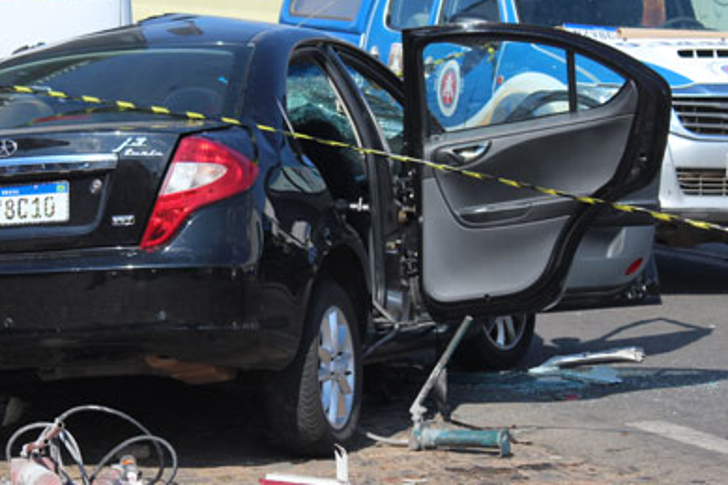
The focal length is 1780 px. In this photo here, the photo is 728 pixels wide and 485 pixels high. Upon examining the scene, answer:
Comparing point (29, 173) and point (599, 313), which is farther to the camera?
point (599, 313)

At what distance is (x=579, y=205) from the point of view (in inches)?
292

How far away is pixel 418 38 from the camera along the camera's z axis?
24.0ft

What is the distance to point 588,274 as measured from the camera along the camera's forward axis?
316 inches

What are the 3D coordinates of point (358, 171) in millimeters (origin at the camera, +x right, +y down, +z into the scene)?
(-24, -305, 7651)

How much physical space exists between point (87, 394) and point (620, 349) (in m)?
3.26

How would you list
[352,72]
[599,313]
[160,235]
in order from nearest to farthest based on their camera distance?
1. [160,235]
2. [352,72]
3. [599,313]

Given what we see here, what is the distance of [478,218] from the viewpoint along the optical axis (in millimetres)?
7518

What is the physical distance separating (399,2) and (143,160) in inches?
316

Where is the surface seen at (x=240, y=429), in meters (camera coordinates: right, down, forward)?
(-0.54, 0.82, 7.74)

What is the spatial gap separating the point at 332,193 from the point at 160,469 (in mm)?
1350

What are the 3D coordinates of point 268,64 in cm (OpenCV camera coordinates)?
(-39, -72, 724)

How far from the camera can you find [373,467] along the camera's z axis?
22.9 feet

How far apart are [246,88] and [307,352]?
1.08 m

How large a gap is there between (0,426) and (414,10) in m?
6.96

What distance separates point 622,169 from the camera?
7455 millimetres

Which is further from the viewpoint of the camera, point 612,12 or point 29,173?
point 612,12

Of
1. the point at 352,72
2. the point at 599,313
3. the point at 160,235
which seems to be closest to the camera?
the point at 160,235

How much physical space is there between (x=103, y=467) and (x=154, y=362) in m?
0.56

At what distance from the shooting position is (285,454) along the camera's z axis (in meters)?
7.15

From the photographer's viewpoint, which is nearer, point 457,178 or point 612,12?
point 457,178

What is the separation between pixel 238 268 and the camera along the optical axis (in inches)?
257

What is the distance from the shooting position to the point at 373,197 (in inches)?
301
